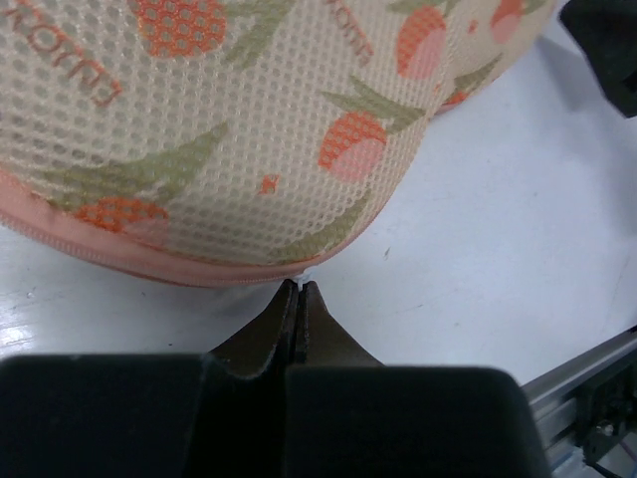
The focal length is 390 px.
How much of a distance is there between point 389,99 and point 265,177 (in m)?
0.053

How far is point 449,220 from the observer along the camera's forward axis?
223 mm

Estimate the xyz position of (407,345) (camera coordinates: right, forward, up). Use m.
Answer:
(0.049, 0.210, -0.056)

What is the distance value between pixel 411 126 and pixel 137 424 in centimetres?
13.5

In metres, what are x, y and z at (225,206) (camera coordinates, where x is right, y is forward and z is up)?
(-0.025, 0.106, 0.010)

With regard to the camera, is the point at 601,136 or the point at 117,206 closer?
the point at 117,206

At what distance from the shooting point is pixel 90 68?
81mm

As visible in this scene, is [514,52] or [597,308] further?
[597,308]

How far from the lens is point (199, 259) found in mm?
109

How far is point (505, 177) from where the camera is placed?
0.251 meters

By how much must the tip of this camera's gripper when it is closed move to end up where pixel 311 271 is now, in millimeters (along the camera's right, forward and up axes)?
(3, 23, 5)

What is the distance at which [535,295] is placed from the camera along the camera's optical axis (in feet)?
0.927

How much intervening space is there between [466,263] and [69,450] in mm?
232

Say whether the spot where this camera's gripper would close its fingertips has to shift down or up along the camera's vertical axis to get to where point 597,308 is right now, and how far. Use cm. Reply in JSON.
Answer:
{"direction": "down", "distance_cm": 4.2}

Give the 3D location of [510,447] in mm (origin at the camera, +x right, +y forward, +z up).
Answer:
(15, 29, -16)

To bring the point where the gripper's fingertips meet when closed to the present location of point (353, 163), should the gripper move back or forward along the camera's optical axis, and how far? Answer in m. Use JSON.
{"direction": "back", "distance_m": 0.022}

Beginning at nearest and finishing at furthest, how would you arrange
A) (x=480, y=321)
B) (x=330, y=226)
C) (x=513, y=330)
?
(x=330, y=226), (x=480, y=321), (x=513, y=330)

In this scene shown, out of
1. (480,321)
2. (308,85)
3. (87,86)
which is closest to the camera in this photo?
(87,86)

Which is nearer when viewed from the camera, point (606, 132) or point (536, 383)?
point (536, 383)

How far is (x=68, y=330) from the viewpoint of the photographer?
0.123m

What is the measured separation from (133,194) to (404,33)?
0.099 meters

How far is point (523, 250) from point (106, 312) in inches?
10.05

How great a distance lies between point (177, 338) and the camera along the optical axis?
0.142m

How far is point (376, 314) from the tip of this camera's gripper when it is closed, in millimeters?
62

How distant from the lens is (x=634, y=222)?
38.0 centimetres

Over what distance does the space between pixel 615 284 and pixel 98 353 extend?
425 mm

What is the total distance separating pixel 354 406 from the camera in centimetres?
3.1
